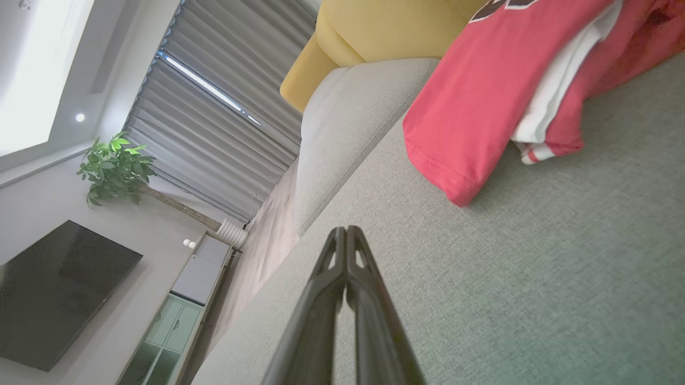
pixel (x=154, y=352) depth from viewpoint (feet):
6.0
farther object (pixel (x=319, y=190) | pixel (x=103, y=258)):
pixel (x=103, y=258)
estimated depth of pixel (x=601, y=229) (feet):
0.4
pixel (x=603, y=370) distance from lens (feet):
0.3
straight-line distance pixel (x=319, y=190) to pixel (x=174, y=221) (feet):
10.9
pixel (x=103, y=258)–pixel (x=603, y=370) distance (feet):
10.4
